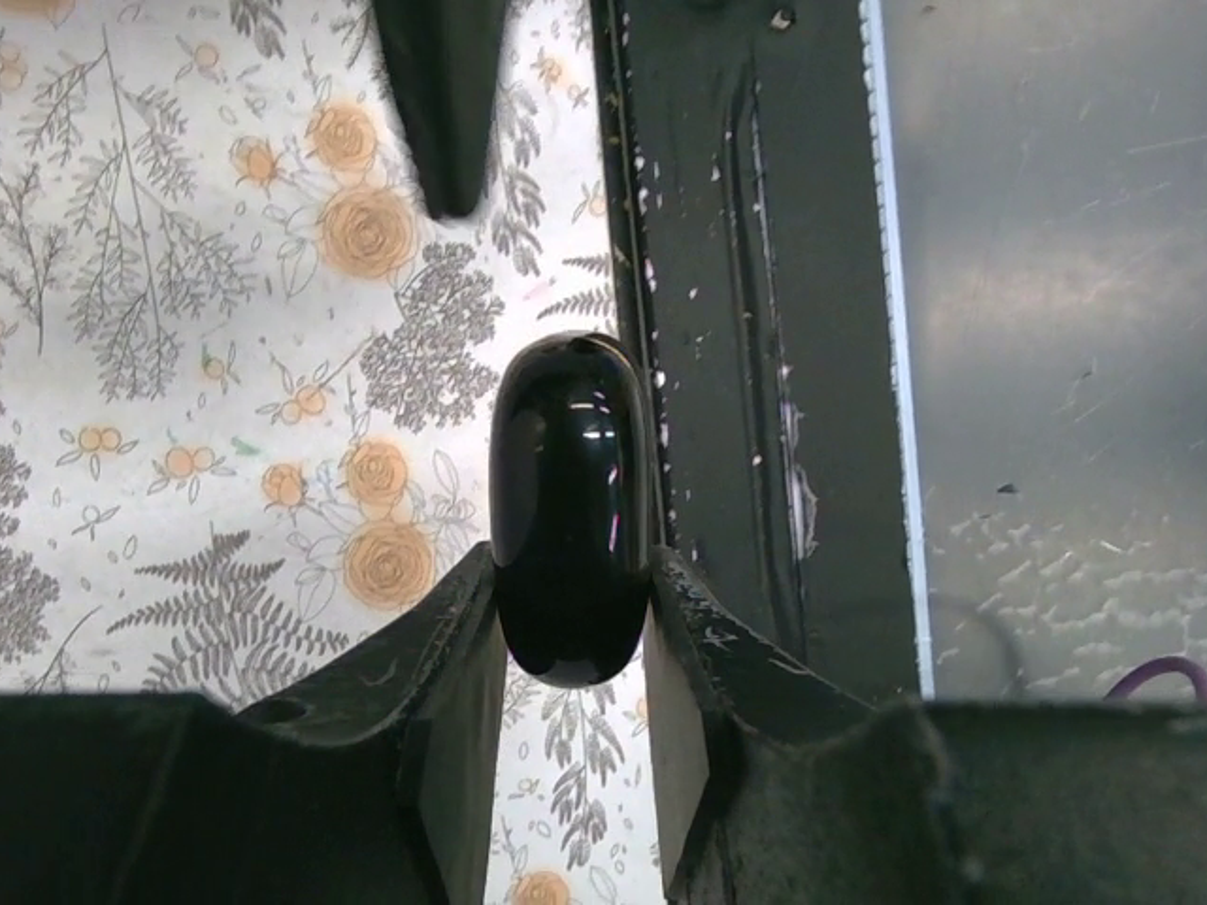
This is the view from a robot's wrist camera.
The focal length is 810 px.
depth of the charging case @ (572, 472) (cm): 11
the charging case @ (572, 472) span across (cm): 2
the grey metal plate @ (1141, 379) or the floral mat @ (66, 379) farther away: grey metal plate
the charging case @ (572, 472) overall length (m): 0.05
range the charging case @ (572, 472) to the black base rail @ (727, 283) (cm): 29
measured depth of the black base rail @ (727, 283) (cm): 38
